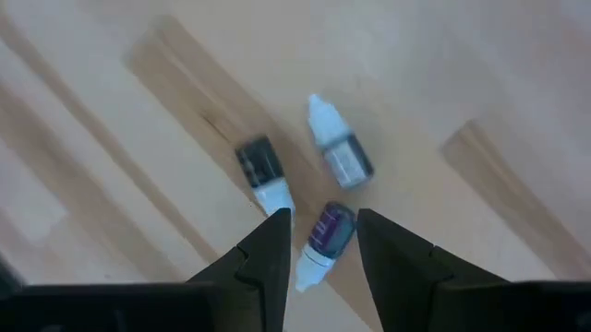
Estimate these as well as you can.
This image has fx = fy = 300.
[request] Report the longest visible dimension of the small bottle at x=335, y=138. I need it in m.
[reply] 0.049 m end to end.
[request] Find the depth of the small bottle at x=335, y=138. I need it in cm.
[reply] It's roughly 14.1 cm from the lens.
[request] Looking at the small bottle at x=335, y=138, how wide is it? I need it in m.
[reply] 0.016 m wide.
